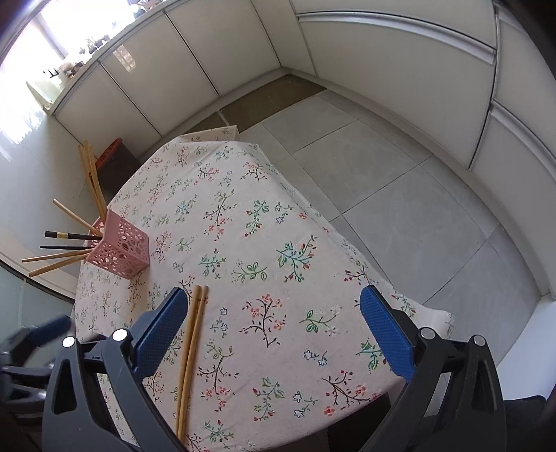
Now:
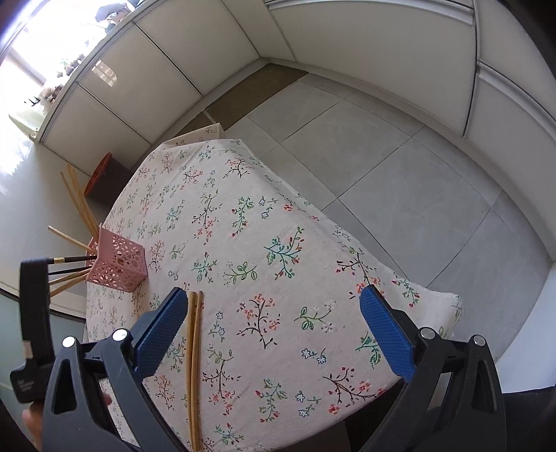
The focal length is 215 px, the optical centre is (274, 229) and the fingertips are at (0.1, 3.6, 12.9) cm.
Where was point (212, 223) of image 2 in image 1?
[225, 221]
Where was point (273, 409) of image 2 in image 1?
[268, 408]
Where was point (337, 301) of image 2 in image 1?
[342, 307]
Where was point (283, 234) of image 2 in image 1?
[296, 240]
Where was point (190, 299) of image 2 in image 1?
[194, 293]
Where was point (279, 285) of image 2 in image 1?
[288, 288]
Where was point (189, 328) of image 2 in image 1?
[189, 321]
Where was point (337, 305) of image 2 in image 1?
[342, 311]
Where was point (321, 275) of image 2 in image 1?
[329, 281]
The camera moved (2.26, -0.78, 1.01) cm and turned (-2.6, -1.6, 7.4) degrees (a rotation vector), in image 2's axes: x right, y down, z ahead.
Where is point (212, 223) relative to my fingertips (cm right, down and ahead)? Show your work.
Match in image 1: (225, 221)
Lens distortion: small
Without the rotation = (225, 221) rotated by (2.6, 1.6, -7.4) degrees = (230, 217)
Disparity in x = 230 - 212 = 18 px
Pixels from centre = 230 - 274 = -44 px
Depth = (focal length · move right - pixels from centre · move ahead) / disparity = (215 · 2.26 - (-44) · 1.01) / 18 = (485.9 - (-44.44)) / 18 = 530.34 / 18 = 29.5 cm
Right of the camera ≈ -8.7 cm
Down from the camera ≈ -1.0 cm
Offset = (right, down, depth) - fingertips = (-8.7, -1.0, 29.5) - (0.1, 3.6, 12.9) = (-8.8, -4.6, 16.6) cm
Would the fingertips close on that exact spot? no
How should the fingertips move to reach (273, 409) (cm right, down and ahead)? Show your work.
Match in image 1: (268, 408)
Lens distortion: too large to triangulate
Depth ≈ 15.9 cm
Right of the camera ≈ -0.1 cm
Down from the camera ≈ 17.9 cm
Offset = (right, down, depth) - fingertips = (-0.1, 17.9, 15.9) - (0.1, 3.6, 12.9) = (-0.2, 14.3, 3.0) cm
Would the fingertips close on that exact spot? no
